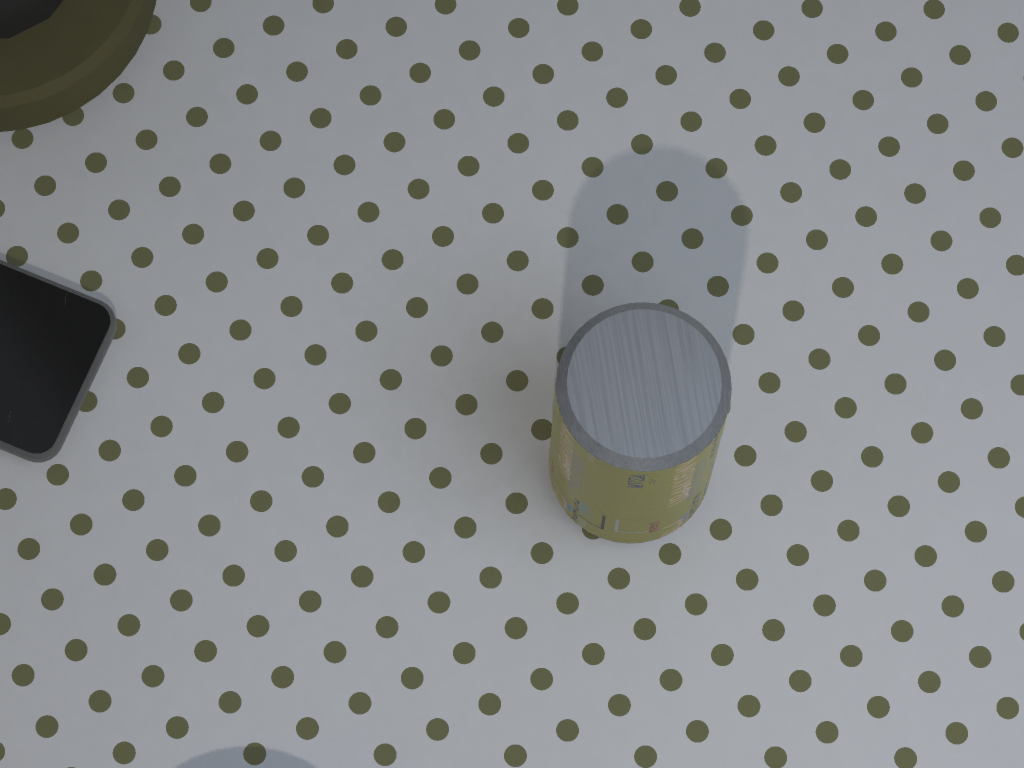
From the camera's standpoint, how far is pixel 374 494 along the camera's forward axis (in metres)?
1.413

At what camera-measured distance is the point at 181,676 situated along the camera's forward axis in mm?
1391

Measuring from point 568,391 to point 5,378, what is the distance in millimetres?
256

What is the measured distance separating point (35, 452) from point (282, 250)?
0.133 metres

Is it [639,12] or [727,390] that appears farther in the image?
[639,12]

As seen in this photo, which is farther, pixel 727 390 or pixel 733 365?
pixel 733 365

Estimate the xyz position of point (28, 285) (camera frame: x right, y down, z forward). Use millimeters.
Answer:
(-198, -40, 1428)

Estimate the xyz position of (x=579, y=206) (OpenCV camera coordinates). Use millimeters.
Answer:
(28, -74, 1449)

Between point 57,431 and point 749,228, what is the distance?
0.297m

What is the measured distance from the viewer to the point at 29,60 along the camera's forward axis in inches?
56.17

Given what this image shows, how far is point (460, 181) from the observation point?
1452 millimetres

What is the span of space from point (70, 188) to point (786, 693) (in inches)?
14.27

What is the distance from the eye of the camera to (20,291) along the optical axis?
1427mm

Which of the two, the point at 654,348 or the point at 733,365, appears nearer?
the point at 654,348

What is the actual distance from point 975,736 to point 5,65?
1.570ft

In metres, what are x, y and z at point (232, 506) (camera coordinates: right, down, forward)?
(-0.113, 0.050, 1.411)

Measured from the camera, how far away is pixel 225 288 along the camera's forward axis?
143.7 centimetres

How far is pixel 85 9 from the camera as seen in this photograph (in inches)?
56.43

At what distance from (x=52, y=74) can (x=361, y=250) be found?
0.146m

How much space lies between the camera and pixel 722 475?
4.651ft

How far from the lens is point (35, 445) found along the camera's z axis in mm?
1409
